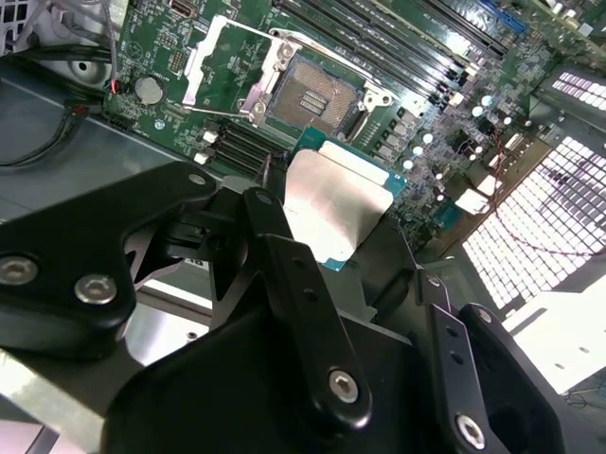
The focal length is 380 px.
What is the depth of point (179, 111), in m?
0.29
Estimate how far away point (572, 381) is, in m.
0.53
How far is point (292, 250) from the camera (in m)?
0.09
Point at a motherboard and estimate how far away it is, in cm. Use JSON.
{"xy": [418, 82], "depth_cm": 27.7}
